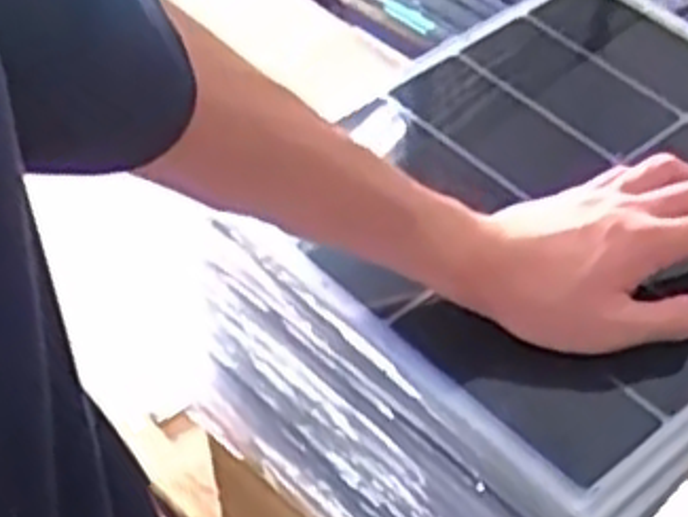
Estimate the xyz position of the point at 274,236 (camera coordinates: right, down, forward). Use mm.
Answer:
(-37, -12, 663)

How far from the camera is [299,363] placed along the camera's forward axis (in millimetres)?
660

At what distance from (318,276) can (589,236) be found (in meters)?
0.147

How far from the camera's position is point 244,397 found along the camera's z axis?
742 mm

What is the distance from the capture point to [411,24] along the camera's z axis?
2.119m

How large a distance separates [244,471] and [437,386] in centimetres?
20.9

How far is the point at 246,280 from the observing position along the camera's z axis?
0.685 m

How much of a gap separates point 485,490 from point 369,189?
0.154 m

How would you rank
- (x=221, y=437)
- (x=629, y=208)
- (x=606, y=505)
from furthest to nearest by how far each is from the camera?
(x=221, y=437) → (x=629, y=208) → (x=606, y=505)

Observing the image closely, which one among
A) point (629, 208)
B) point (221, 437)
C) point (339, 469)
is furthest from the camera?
point (221, 437)

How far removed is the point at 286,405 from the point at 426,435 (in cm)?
12.4

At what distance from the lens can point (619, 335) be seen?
60.8 centimetres

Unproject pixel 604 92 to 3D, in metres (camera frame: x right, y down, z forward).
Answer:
(0.166, -0.106, 0.788)

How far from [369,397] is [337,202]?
10.4 cm

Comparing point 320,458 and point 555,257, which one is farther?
point 320,458

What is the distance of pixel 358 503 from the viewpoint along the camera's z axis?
684 millimetres

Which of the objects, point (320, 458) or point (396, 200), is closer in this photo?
point (396, 200)

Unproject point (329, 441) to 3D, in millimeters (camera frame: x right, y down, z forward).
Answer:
(-8, 101, 682)

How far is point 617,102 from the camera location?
0.780 m

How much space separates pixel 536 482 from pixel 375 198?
15.4 centimetres

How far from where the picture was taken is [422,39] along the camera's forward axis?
2.122 metres

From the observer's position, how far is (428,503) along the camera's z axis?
62.4cm

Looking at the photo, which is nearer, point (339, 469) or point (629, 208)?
point (629, 208)
